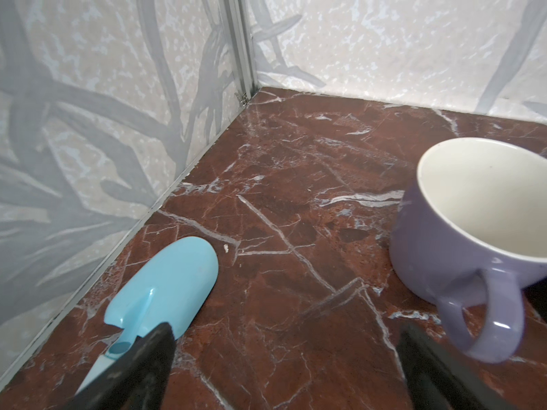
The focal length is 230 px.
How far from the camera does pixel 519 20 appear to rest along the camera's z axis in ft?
0.845

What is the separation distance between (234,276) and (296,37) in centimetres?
36.3

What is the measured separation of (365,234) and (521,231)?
4.15 inches

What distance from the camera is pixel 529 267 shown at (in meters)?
0.102

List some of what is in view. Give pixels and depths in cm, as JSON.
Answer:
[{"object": "light blue toy shovel", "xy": [168, 284], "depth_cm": 18.9}, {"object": "purple mug", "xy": [484, 228], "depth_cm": 17.4}]

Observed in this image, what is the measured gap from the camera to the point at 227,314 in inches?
7.38

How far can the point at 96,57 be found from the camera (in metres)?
0.237

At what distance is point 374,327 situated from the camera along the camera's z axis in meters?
0.168

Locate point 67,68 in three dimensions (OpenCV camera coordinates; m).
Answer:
(-0.186, -0.116, 0.219)

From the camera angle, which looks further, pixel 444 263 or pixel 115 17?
pixel 115 17

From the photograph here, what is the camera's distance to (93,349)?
18.4cm

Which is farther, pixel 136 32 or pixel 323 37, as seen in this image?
pixel 323 37

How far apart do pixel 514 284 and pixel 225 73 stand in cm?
44.5

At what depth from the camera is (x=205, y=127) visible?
39.8 centimetres

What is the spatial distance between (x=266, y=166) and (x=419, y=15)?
277 mm

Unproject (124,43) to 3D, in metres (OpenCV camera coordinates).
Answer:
(-0.159, -0.163, 0.256)

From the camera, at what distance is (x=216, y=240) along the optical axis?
0.230 metres

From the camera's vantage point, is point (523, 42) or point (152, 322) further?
point (523, 42)
